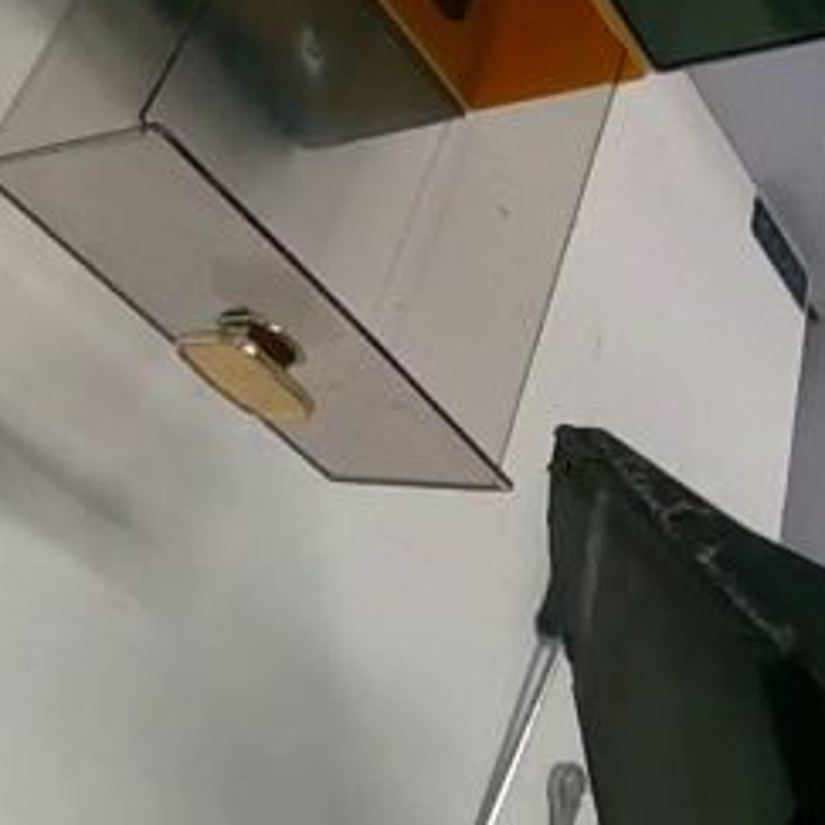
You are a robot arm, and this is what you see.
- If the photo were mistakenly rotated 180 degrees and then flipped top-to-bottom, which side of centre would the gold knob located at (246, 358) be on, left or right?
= right
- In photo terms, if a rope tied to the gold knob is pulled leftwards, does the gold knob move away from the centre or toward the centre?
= away from the centre
